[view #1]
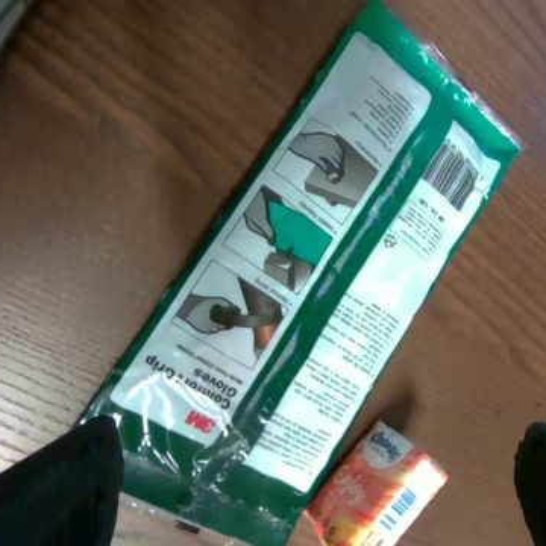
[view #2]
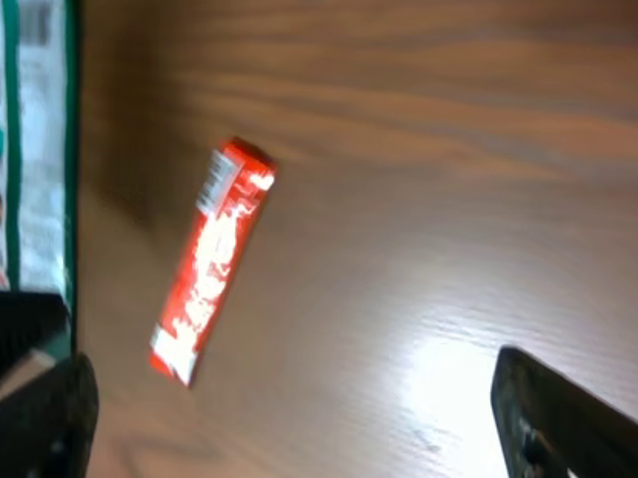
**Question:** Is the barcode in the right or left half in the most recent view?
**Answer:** left

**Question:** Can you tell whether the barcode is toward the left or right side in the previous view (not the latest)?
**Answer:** right

